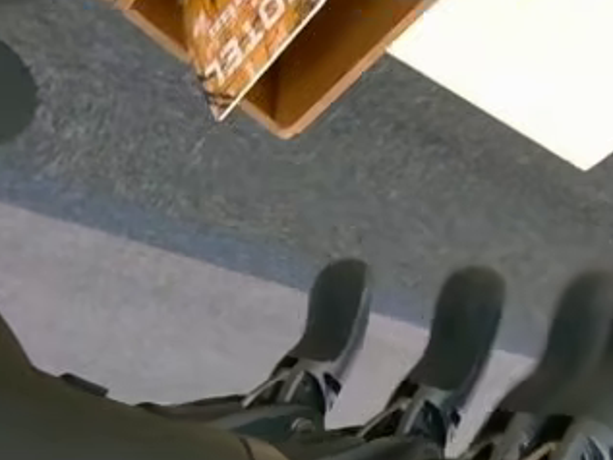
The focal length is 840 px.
From the viewpoint of this photo, the surface at 499,200 is 1.58 m away.
Relative to the camera, the holder at 350,53 sits at a depth of 0.23 m.
The actual distance between the surface at 581,219 and the surface at 320,76 is close to 1.50 m.
The distance between the lens and the surface at 581,219 is 1.64 m.
Relative to the camera, the surface at 93,180 sits at a depth of 1.50 m.
In camera coordinates, the surface at 397,217 has a depth of 1.61 m.
From where the picture was taken, the surface at 300,0 is about 0.22 m away.
